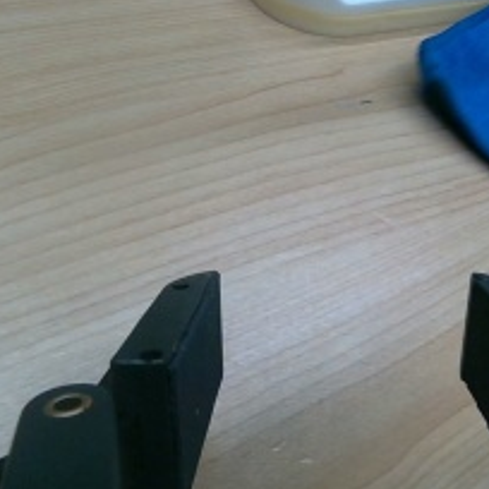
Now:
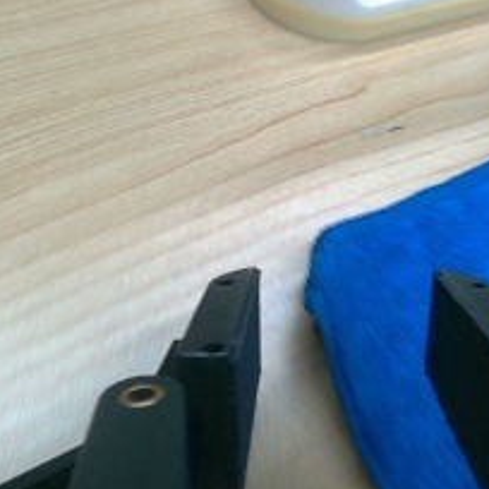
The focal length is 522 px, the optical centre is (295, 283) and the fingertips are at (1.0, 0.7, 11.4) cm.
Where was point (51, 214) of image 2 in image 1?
[83, 138]
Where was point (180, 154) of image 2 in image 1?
[187, 106]
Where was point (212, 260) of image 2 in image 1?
[211, 182]
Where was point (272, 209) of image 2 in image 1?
[259, 151]
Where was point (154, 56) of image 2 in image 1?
[168, 33]
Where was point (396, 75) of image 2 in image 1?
[369, 63]
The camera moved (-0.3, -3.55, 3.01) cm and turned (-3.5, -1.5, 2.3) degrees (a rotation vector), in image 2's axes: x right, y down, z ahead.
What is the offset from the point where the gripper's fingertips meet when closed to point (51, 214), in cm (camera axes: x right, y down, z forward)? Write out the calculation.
In image 1: (83, 138)
Lens distortion: small
Corrected for the turn = (83, 138) rotated by (3.5, 1.5, -2.3) degrees = (89, 113)
Disparity in y = 113 - 214 = -101 px
Pixels from centre = 113 - 283 = -170 px
Depth = (focal length * move down - pixels from centre * move ahead) / disparity = (522 * (-3.55) - (-170) * 3.01) / (-101) = (-1853.1 - (-511.7)) / (-101) = -1341.4 / (-101) = 13.3 cm
Right of the camera = (x - centre x) * depth / focal length = (51 - 295) * 13.3 / 522 = -6.2 cm
Down from the camera = (y - centre y) * depth / focal length = (214 - 283) * 13.3 / 522 = -1.8 cm
Offset = (right, down, depth) - fingertips = (-6.2, -1.8, 13.3) - (1.0, 0.7, 11.4) = (-7.2, -2.5, 1.9) cm
Between the fingers? no
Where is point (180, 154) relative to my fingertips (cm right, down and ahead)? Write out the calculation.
In image 1: (187, 106)
Lens distortion: small
Corrected for the turn = (187, 106) rotated by (3.5, 1.5, -2.3) degrees = (191, 75)
Disparity in y = 75 - 154 = -79 px
Pixels from centre = 75 - 283 = -208 px
Depth = (focal length * move down - pixels from centre * move ahead) / disparity = (522 * (-3.55) - (-208) * 3.01) / (-79) = (-1853.1 - (-626.08)) / (-79) = -1227.02 / (-79) = 15.5 cm
Right of the camera = (x - centre x) * depth / focal length = (180 - 295) * 15.5 / 522 = -3.4 cm
Down from the camera = (y - centre y) * depth / focal length = (154 - 283) * 15.5 / 522 = -3.8 cm
Offset = (right, down, depth) - fingertips = (-3.4, -3.8, 15.5) - (1.0, 0.7, 11.4) = (-4.4, -4.5, 4.1) cm
Between the fingers? no
